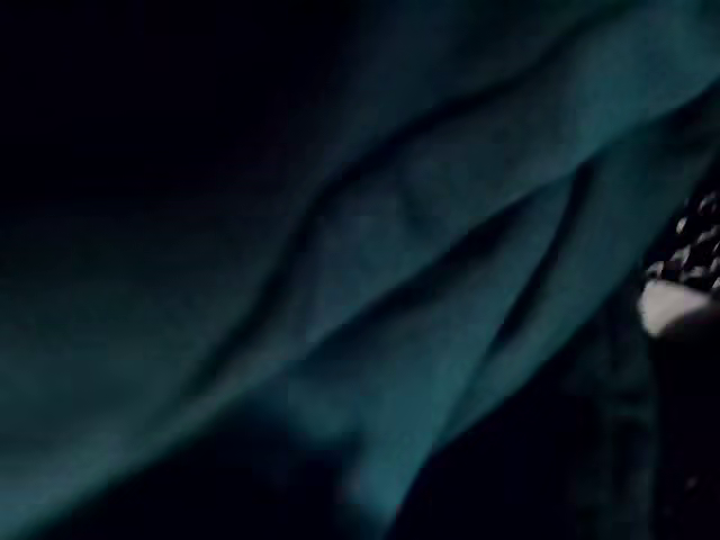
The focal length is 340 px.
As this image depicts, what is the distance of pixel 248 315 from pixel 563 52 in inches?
2.87

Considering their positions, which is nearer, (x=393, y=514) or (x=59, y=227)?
(x=59, y=227)

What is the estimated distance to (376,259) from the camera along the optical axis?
0.063 metres

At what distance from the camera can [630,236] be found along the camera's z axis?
85 mm

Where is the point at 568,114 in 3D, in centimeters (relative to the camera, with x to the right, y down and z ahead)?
(3.8, -3.2, 6.6)

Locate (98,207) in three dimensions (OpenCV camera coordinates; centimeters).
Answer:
(-3.8, -1.0, 4.8)

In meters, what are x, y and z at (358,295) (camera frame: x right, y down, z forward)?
(-0.002, 0.003, 0.063)

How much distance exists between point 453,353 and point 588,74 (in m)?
0.060

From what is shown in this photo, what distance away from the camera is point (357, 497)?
0.065 metres

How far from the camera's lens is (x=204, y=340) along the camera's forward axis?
0.051 m

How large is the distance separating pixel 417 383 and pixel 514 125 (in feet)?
0.175

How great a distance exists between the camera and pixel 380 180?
0.062 meters

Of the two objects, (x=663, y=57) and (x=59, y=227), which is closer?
(x=59, y=227)

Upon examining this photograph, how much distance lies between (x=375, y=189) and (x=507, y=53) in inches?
1.34

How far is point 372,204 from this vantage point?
62mm

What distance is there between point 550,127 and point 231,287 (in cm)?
6.6

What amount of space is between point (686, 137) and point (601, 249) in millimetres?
35

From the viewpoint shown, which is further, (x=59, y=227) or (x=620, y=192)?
(x=620, y=192)

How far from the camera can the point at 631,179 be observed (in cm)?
8.0

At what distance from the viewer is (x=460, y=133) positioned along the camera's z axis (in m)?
0.064

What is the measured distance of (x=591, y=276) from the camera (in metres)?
0.082
